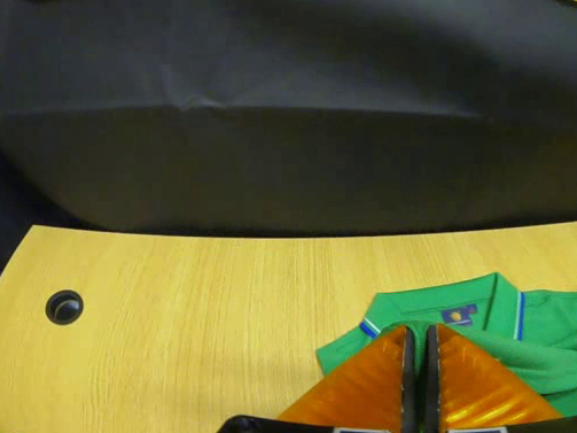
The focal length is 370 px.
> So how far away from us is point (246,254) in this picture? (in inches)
16.3
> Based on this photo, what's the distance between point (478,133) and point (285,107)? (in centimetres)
20.2
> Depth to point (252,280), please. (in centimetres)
37.9
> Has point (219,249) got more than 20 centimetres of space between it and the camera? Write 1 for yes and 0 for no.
1
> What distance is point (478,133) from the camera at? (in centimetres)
33.3
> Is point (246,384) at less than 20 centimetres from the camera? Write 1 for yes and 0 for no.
0
